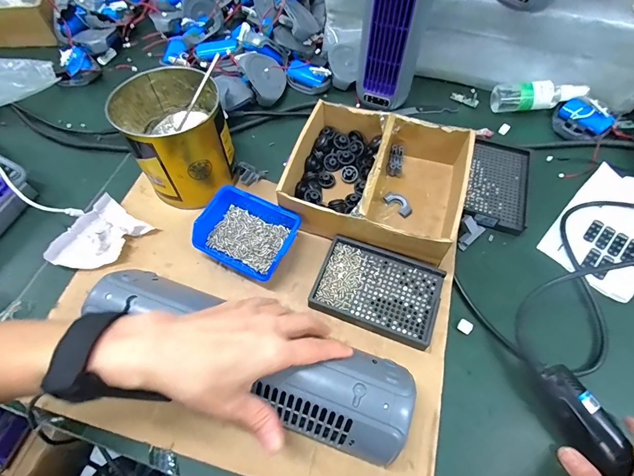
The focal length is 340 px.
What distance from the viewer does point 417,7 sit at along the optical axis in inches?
16.07

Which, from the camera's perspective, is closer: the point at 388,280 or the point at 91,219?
the point at 388,280

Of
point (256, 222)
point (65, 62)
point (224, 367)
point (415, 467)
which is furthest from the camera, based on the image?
point (65, 62)

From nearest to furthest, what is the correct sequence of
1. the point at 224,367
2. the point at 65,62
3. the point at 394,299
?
1. the point at 224,367
2. the point at 394,299
3. the point at 65,62

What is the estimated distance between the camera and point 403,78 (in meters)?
0.49

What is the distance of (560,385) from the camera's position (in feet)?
1.04

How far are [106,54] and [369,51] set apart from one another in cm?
43.5

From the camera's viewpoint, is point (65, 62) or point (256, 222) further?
point (65, 62)

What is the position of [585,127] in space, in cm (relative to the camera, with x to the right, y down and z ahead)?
(39.2, -16.0, 49.4)

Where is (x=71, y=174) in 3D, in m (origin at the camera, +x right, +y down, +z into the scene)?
(-0.349, -0.090, 0.481)

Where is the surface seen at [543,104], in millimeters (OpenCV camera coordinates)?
(341, -201, 510)

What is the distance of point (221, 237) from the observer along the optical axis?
413 millimetres

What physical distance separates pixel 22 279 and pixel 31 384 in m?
0.25

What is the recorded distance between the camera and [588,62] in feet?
1.62

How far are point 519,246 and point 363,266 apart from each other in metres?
0.21

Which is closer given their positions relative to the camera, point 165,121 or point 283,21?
point 165,121

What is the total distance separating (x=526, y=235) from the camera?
0.43 meters

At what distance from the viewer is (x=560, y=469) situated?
316 mm

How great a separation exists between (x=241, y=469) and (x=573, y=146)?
0.59 metres

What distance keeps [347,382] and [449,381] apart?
0.442 feet

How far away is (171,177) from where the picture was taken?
1.320 feet

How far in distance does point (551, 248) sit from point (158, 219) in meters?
0.50

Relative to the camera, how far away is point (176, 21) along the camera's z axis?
0.57 metres
